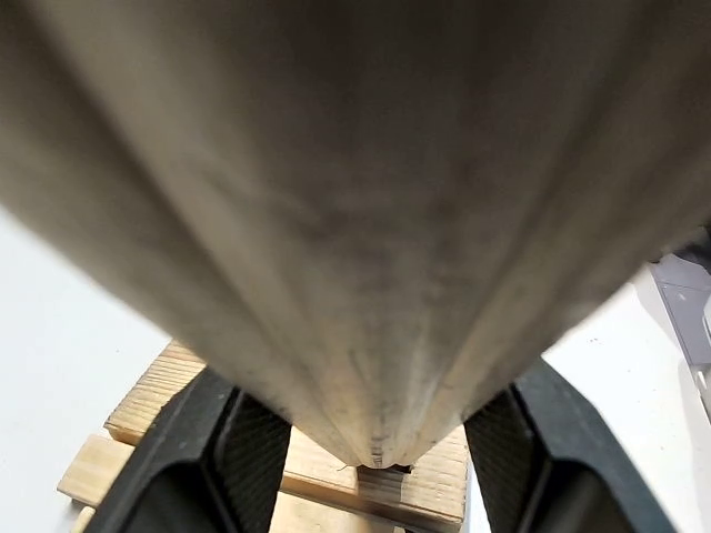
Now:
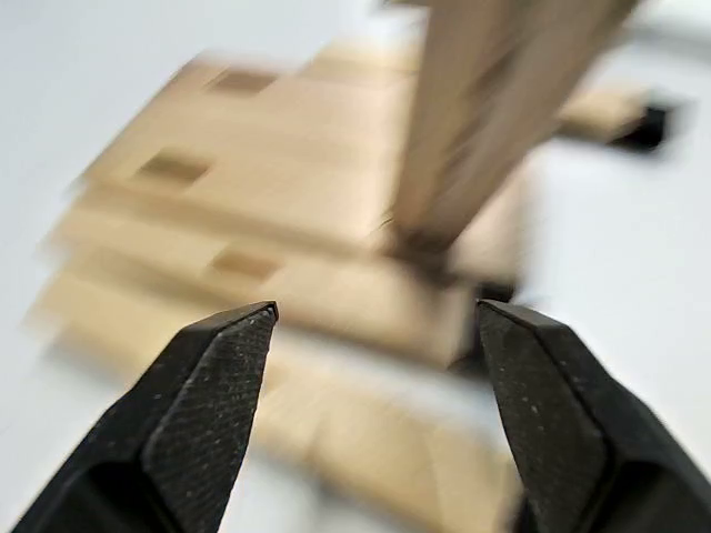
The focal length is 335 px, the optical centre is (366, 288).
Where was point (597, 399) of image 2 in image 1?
on the gripper
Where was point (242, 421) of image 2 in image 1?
on the gripper
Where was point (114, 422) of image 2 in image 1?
on the gripper
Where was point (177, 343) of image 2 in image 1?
on the gripper
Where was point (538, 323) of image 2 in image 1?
on the gripper
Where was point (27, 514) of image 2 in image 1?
on the gripper
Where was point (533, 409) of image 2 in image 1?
on the gripper
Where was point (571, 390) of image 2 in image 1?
on the gripper
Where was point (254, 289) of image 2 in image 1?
out of view
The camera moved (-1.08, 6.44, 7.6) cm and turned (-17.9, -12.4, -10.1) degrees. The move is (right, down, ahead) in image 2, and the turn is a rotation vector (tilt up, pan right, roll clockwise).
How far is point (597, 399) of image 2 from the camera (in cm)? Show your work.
Same point in image 1: it moves with the camera, so can't triangulate
Depth by eye ≈ 5.5 cm
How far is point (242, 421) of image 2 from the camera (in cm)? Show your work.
Same point in image 1: it moves with the camera, so can't triangulate
Depth by eye ≈ 8.0 cm
